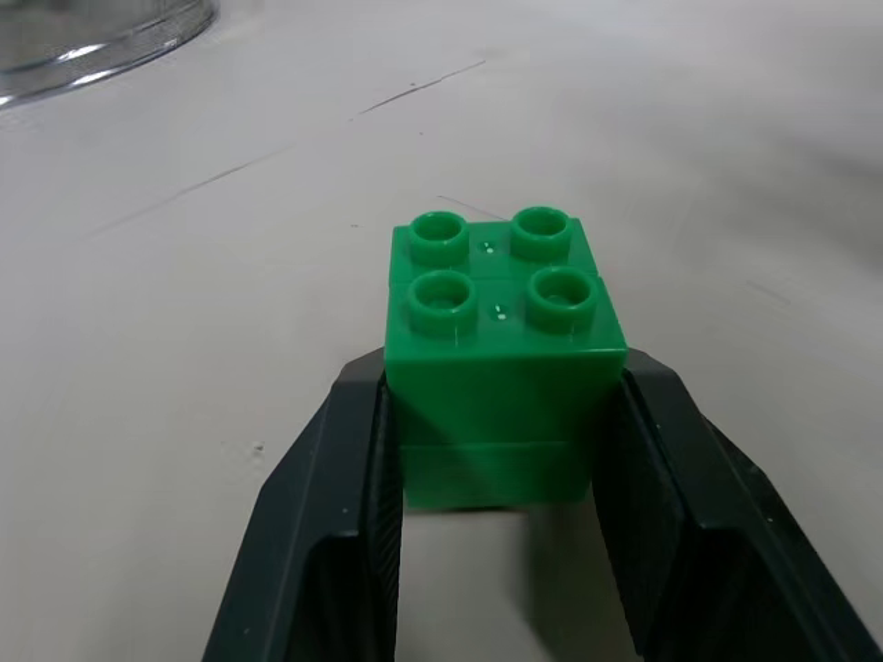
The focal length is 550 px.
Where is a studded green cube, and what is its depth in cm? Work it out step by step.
Pixel: (507, 344)
Opposite edges: (387, 363), (625, 351)
Size in pixels = √((625 - 387)² + (363 - 351)²) = 238 px
Physical size ≈ 3.1 cm
Distance = focal length · physical size / size in pixels = 550 · 3.1 / 238 = 7.2 cm
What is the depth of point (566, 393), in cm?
7.6
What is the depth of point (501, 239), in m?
0.094
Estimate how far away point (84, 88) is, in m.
0.256
